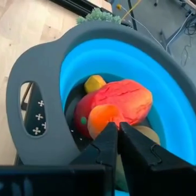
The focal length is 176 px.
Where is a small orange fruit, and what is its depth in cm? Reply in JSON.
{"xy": [102, 118], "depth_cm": 12.5}
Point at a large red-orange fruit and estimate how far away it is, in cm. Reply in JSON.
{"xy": [122, 99], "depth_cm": 16.8}
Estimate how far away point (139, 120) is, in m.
0.174
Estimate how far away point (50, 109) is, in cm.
10.2
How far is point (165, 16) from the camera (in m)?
3.731
